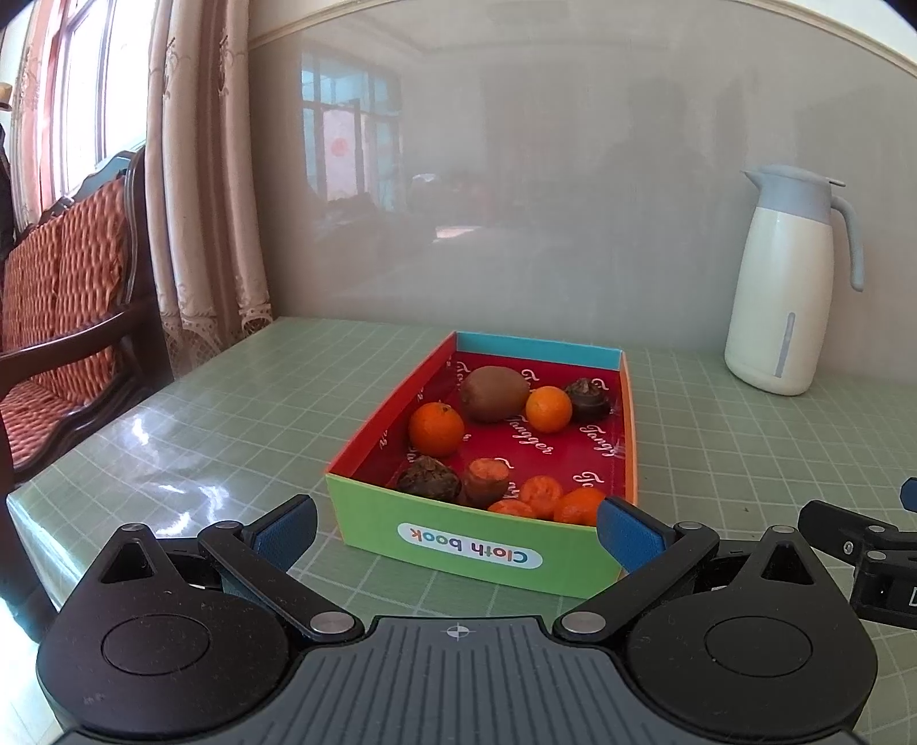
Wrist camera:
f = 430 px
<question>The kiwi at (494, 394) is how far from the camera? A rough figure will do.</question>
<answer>35cm, roughly.</answer>
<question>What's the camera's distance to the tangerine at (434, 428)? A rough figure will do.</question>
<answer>That's 31cm.</answer>
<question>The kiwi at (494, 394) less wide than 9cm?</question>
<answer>Yes.</answer>
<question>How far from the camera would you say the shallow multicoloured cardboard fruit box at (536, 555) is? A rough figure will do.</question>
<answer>20cm, roughly.</answer>
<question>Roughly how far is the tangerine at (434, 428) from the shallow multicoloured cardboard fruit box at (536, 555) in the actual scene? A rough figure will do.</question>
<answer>The distance is about 14cm.</answer>
